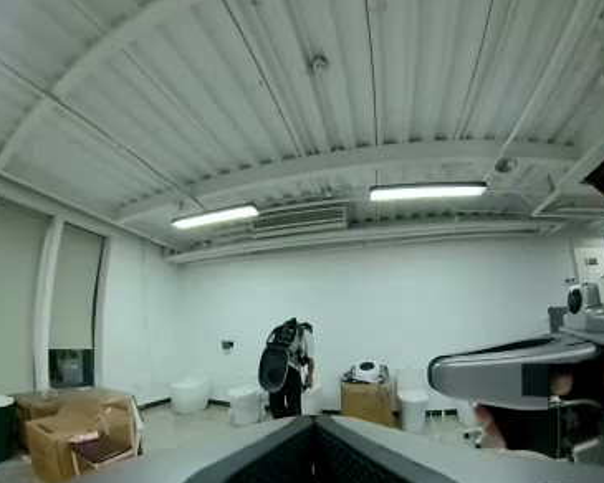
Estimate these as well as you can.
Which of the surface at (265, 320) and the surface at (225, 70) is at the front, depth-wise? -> surface at (225, 70)
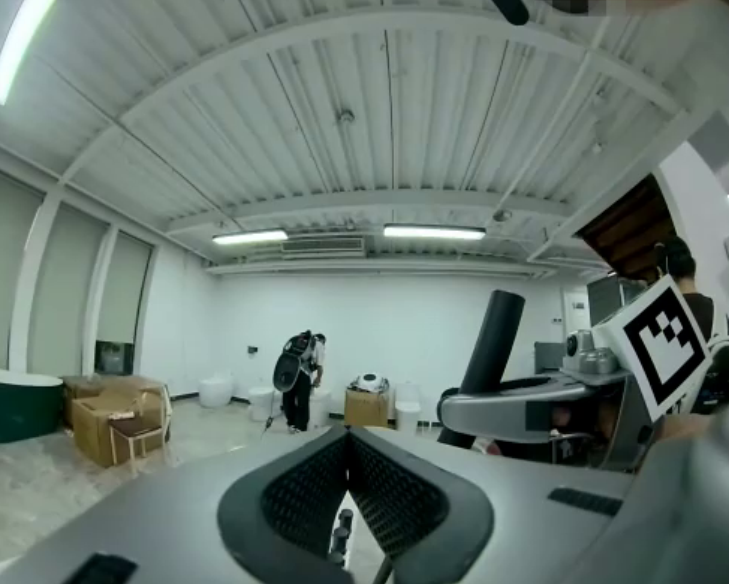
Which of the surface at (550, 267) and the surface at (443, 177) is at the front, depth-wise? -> surface at (443, 177)
